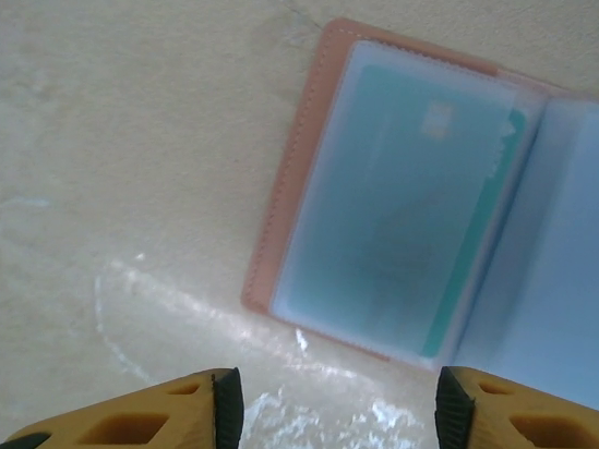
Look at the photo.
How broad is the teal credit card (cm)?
6.1 centimetres.
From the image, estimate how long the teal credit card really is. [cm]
9.8 centimetres.
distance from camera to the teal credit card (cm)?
13.9 centimetres.
